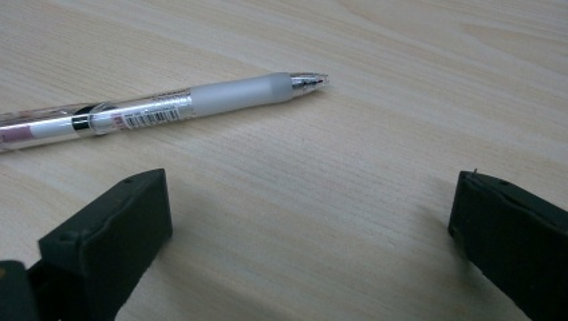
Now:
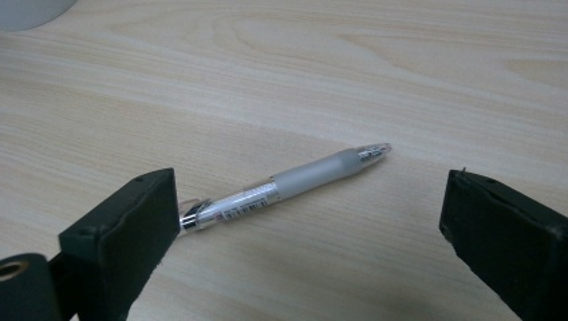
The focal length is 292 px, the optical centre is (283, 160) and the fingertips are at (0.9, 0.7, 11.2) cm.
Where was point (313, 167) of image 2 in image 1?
[238, 85]
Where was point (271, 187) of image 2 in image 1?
[185, 99]
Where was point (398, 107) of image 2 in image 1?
[346, 49]
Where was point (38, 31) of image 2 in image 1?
out of view
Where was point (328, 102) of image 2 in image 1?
[275, 35]
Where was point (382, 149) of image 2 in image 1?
[318, 80]
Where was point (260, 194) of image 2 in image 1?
[171, 104]
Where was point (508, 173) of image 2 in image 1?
[451, 125]
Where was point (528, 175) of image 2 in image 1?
[470, 130]
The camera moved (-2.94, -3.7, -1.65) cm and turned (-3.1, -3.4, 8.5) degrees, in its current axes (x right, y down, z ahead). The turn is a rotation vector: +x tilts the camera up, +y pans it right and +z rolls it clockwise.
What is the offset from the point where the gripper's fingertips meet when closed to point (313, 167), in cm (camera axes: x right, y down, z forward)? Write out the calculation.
In image 1: (238, 85)
Lens distortion: small
With the camera's turn undone = (238, 85) rotated by (3.1, 3.4, -8.5) degrees = (243, 75)
Shift in y = 75 - 167 = -92 px
Pixels from centre = 75 - 160 = -85 px
Depth = (focal length * move down - pixels from centre * move ahead) / shift = (292 * (-3.7) - (-85) * (-1.65)) / (-92) = (-1080.4 - 140.25) / (-92) = -1220.65 / (-92) = 13.3 cm
Right of the camera = (x - centre x) * depth / focal length = (313 - 283) * 13.3 / 292 = 1.4 cm
Down from the camera = (y - centre y) * depth / focal length = (167 - 160) * 13.3 / 292 = 0.3 cm
From the fingertips = (right, down, depth) - fingertips = (1.4, 0.3, 13.3) - (0.9, 0.7, 11.2) = (0.5, -0.4, 2.1) cm
If I closed now, would that point be between the fingertips? no
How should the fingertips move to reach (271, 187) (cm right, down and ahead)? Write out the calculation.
In image 1: (185, 99)
Lens distortion: small
With the camera's turn undone = (185, 99) rotated by (3.1, 3.4, -8.5) degrees = (194, 98)
Shift in y = 98 - 187 = -89 px
Pixels from centre = 98 - 160 = -62 px
Depth = (focal length * move down - pixels from centre * move ahead) / shift = (292 * (-3.7) - (-62) * (-1.65)) / (-89) = (-1080.4 - 102.3) / (-89) = -1182.7 / (-89) = 13.3 cm
Right of the camera = (x - centre x) * depth / focal length = (271 - 283) * 13.3 / 292 = -0.5 cm
Down from the camera = (y - centre y) * depth / focal length = (187 - 160) * 13.3 / 292 = 1.2 cm
From the fingertips = (right, down, depth) - fingertips = (-0.5, 1.2, 13.3) - (0.9, 0.7, 11.2) = (-1.4, 0.5, 2.1) cm
If I closed now, would that point be between the fingertips? no
